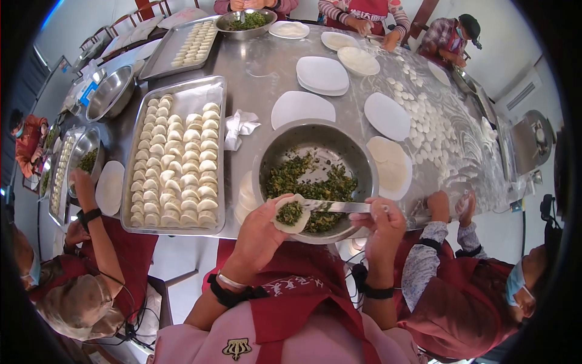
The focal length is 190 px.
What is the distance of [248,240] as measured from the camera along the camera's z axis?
26.4cm

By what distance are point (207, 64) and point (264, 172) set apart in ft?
1.89

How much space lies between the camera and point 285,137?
452mm

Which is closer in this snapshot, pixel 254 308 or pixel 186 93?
pixel 254 308

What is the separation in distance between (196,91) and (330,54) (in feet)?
1.89

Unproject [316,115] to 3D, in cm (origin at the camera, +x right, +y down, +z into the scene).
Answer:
(9.0, -17.4, 52.4)

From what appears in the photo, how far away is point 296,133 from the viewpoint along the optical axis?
461 mm

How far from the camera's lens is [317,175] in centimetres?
49.0

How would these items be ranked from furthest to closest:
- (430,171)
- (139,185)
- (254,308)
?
(430,171), (139,185), (254,308)

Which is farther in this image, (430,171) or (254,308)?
(430,171)

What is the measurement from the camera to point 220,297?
0.25 meters

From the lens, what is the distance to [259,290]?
300mm

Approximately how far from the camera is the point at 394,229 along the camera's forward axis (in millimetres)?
257

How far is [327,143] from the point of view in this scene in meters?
0.49

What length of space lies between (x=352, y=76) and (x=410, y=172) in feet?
1.39

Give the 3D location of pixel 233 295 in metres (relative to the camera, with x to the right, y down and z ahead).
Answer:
(-0.089, 0.206, 0.259)

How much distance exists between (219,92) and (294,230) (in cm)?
49.0

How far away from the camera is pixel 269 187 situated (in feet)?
1.40

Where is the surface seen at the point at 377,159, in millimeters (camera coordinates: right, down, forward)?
(268, -45, 496)

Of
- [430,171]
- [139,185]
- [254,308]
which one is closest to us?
[254,308]

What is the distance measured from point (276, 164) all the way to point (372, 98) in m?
0.43

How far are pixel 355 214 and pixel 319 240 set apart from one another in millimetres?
106

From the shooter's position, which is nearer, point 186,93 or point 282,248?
point 282,248
